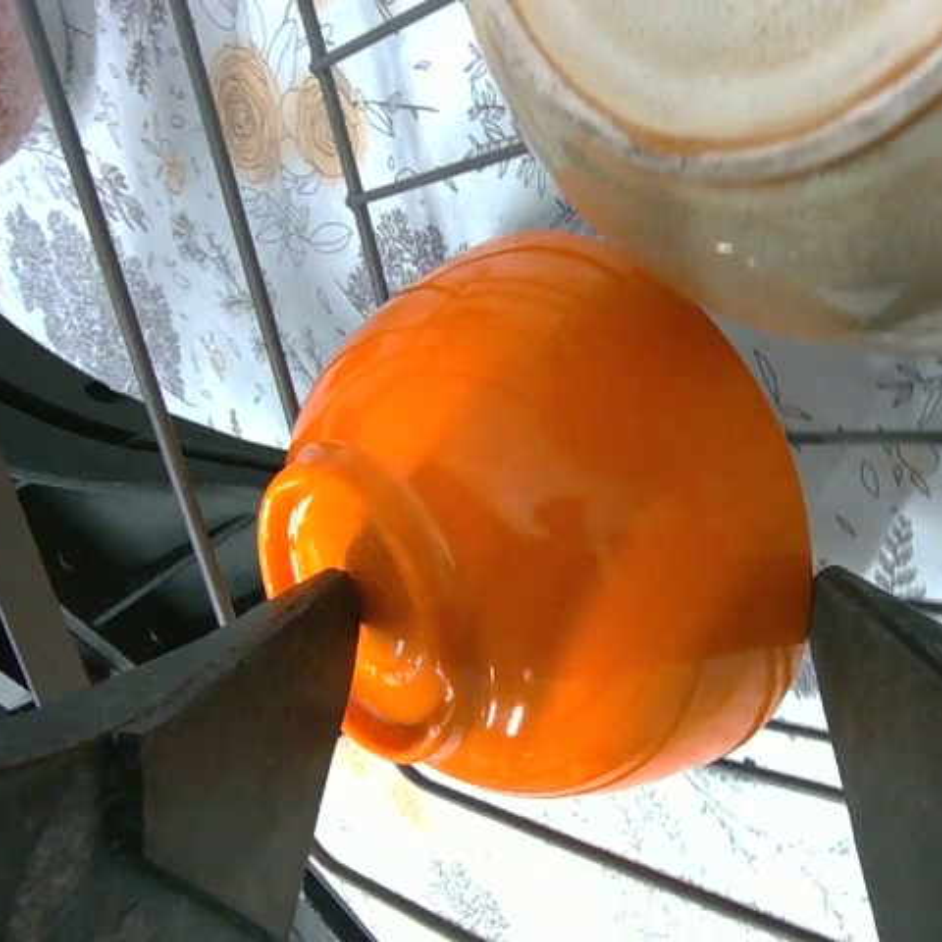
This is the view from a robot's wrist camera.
The span of the orange bowl at <556, 491> from edge to edge is 7.6 cm.
The nearer to the camera, of the orange bowl at <556, 491> and the beige bowl at <925, 157>, is the beige bowl.
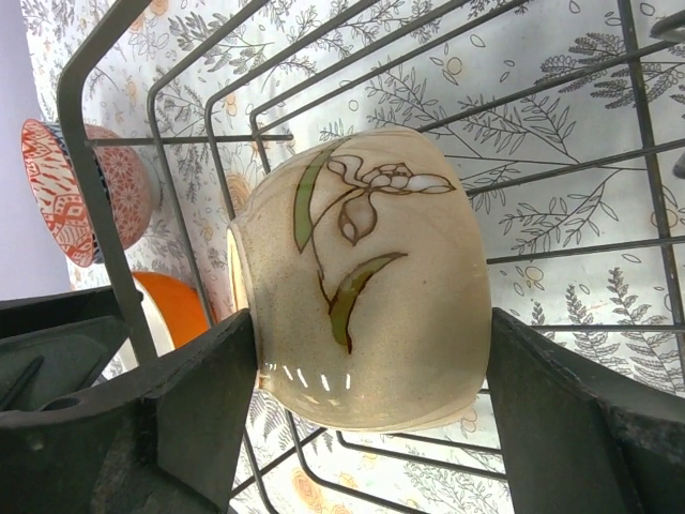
The span of the beige bowl at <365, 278> from edge to edge is 6.9 cm.
The nearer to the camera, of the beige bowl at <365, 278> and the orange bowl at <172, 305>, is the beige bowl.
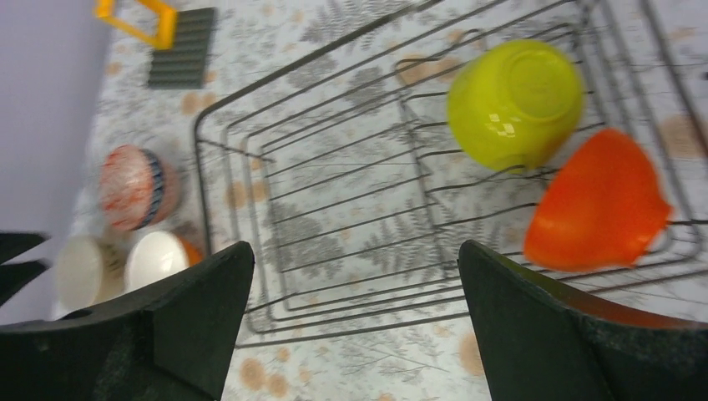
The span of the yellow-green bowl at <514, 104> from edge to edge is 9.9 cm.
The nearer to the camera, of the yellow-green bowl at <514, 104> and the orange bowl at <597, 205>, is the orange bowl.
